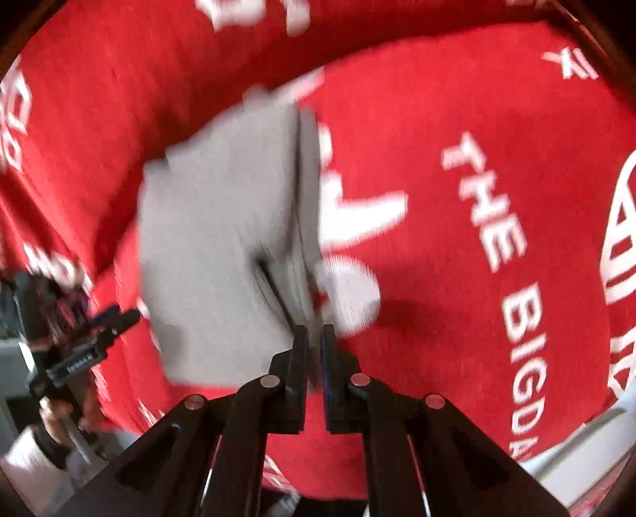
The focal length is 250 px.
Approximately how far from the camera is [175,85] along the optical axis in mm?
172

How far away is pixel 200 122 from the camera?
0.241m

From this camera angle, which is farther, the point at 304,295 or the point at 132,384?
the point at 132,384

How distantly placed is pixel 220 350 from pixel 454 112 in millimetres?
298

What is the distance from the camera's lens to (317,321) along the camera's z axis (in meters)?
0.176

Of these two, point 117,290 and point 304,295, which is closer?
point 304,295

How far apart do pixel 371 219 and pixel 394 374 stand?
115 mm

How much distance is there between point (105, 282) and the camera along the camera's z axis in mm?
489

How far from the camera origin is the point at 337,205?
0.622 feet

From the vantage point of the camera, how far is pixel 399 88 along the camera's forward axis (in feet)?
0.593

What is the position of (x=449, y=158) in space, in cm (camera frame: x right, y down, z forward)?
(10.7, -8.6, 15.8)

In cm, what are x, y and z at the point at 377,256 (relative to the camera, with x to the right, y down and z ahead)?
(4.6, -0.9, 17.3)

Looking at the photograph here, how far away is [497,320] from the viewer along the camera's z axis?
5.22 inches

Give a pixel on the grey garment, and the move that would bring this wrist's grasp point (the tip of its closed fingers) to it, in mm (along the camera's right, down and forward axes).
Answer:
(215, 239), offset (-90, -63, 80)

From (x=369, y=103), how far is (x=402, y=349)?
21.6cm

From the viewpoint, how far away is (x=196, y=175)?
24.0 centimetres

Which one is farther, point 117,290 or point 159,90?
point 117,290

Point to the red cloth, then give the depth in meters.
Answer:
(477, 278), 0.143 meters

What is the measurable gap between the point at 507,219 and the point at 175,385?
418mm
